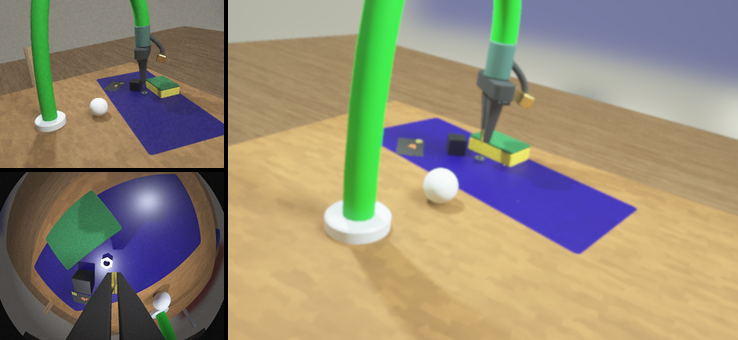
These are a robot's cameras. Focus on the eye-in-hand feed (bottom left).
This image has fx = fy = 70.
fingertips to the block at <84, 281> (inches) = 2
shift to point the fingers at the sponge at <82, 229> (inches) = left: 2, then up: 2
EE-frame delta to the card (inches) = left: 4, then down: 5, then forward: 2
shift to point the fingers at the ball (inches) = right: 5, then down: 4
the nut axial distance ahead of gripper (inches) = 2
